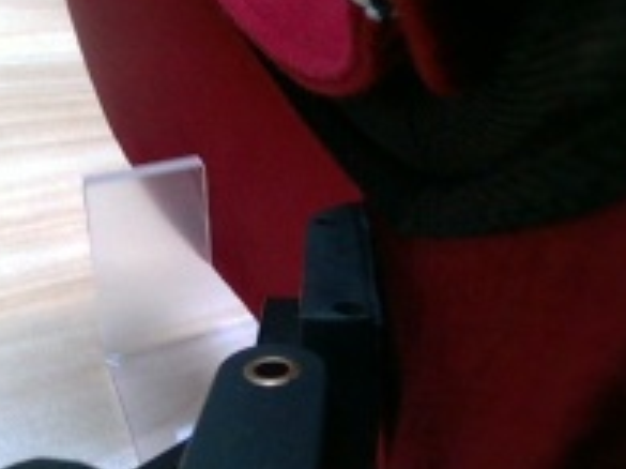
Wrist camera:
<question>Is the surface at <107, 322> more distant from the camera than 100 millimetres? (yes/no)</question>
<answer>yes</answer>
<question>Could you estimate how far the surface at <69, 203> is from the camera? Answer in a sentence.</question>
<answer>The picture puts the surface at <69, 203> at a depth of 236 millimetres.</answer>
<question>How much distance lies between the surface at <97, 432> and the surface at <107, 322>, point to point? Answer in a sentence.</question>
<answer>The straight-line distance between the surface at <97, 432> and the surface at <107, 322> is 28 millimetres.</answer>
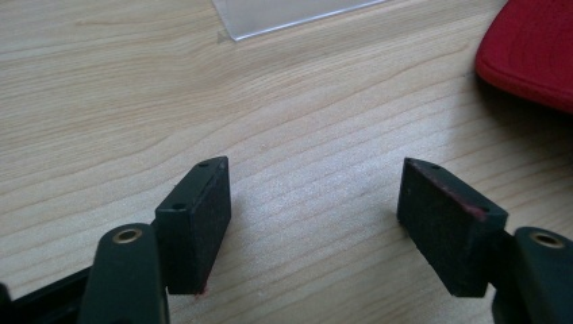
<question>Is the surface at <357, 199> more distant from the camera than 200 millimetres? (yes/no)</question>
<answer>no</answer>
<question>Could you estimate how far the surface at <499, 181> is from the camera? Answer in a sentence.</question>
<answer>The picture puts the surface at <499, 181> at a depth of 113 millimetres.</answer>
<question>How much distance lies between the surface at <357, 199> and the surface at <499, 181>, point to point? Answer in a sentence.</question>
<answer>The straight-line distance between the surface at <357, 199> and the surface at <499, 181> is 57 millimetres.</answer>
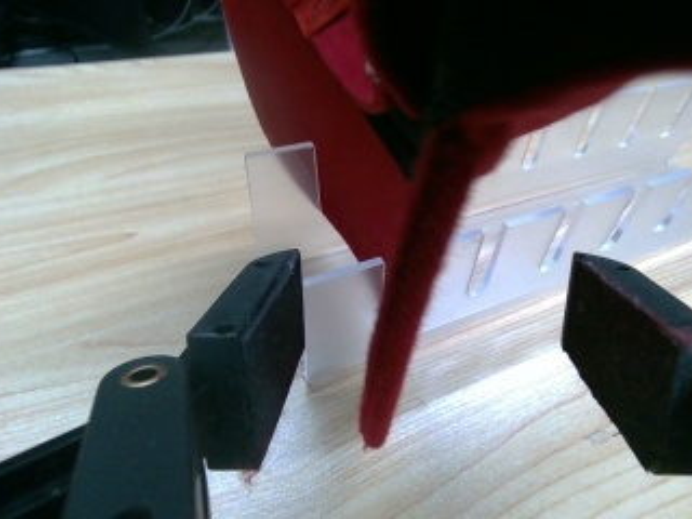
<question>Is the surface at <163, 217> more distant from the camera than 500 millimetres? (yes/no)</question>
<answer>no</answer>
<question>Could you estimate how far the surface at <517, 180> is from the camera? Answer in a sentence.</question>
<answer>The picture puts the surface at <517, 180> at a depth of 259 millimetres.</answer>
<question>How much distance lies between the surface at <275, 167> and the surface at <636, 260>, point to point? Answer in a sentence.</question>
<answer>The straight-line distance between the surface at <275, 167> and the surface at <636, 260> is 198 millimetres.</answer>
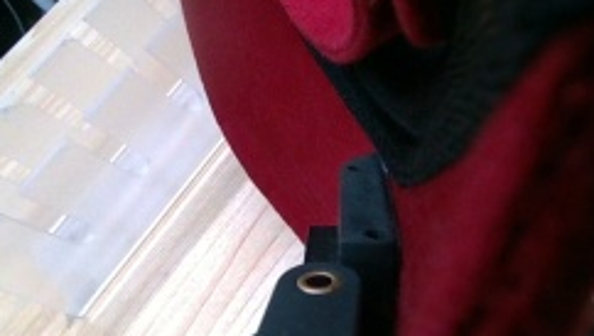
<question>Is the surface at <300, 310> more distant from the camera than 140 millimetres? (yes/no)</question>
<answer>no</answer>
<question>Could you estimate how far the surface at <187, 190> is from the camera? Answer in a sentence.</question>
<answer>The picture puts the surface at <187, 190> at a depth of 275 millimetres.</answer>
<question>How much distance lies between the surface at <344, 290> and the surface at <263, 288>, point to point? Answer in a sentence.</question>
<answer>The straight-line distance between the surface at <344, 290> and the surface at <263, 288> is 158 millimetres.</answer>
